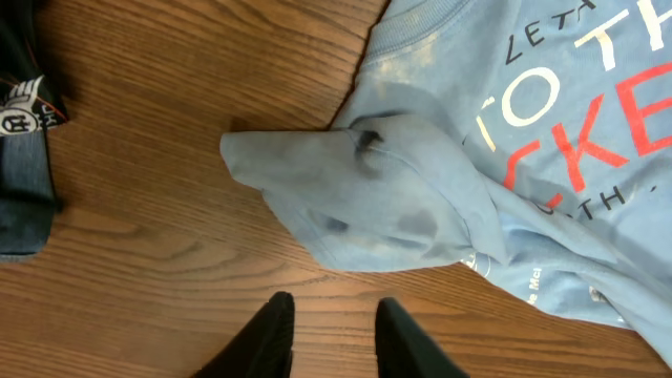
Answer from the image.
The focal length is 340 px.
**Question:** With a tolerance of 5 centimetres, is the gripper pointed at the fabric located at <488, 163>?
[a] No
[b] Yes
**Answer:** a

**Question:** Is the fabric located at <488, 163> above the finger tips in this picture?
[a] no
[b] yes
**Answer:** b

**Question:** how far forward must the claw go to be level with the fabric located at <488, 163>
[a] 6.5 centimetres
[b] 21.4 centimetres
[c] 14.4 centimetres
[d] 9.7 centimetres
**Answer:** c

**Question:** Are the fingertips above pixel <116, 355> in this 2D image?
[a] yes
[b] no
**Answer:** a

